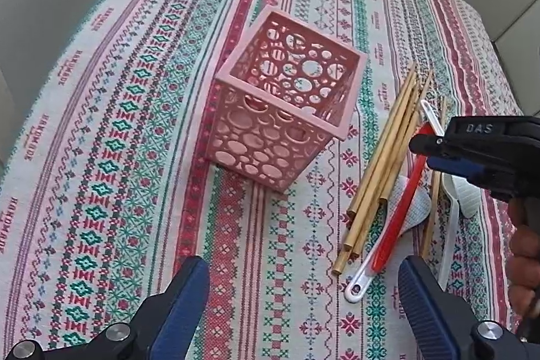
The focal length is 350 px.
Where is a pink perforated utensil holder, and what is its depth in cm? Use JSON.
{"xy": [293, 112], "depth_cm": 18.2}
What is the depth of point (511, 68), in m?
1.04
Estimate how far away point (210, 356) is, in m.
0.20
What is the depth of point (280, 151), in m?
0.22
